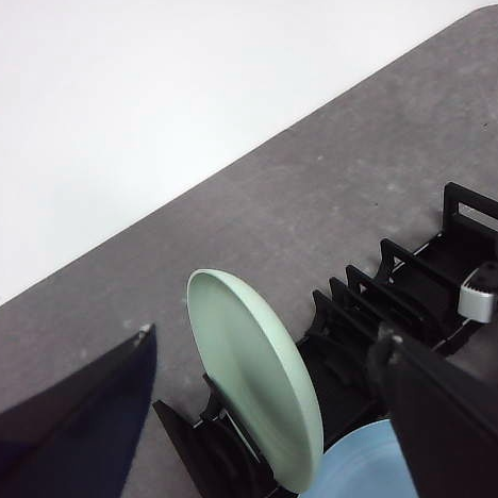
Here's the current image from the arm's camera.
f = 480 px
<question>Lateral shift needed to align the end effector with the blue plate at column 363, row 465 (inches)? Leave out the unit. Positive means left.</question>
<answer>-3.5</answer>
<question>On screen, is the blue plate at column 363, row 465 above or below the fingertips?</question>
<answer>below</answer>
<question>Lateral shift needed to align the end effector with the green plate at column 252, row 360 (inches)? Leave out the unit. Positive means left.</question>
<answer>+0.5</answer>
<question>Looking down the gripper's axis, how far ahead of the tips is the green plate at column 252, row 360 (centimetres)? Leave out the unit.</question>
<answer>26.6</answer>
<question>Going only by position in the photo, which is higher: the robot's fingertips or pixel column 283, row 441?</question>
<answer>the robot's fingertips</answer>
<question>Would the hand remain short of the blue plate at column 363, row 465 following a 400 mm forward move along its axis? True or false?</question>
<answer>false</answer>
